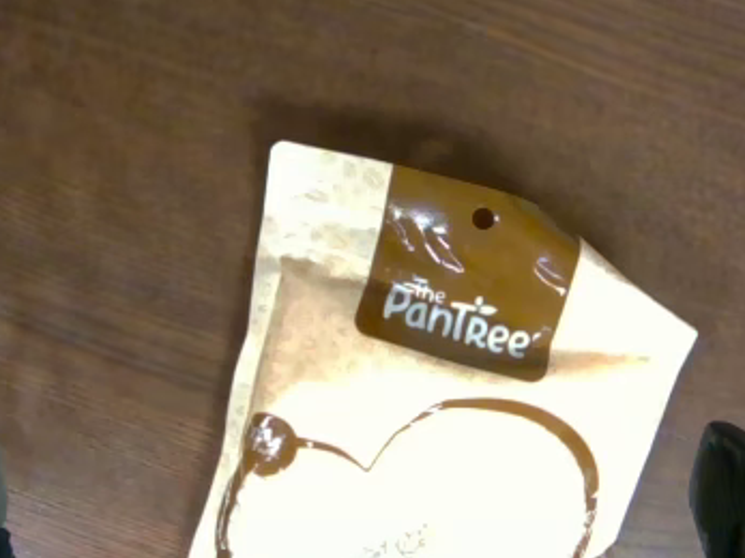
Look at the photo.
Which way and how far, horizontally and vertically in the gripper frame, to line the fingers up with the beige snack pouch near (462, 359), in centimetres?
4.0 centimetres to the right; 8.1 centimetres down
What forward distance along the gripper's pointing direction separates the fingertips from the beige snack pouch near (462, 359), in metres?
0.130 metres
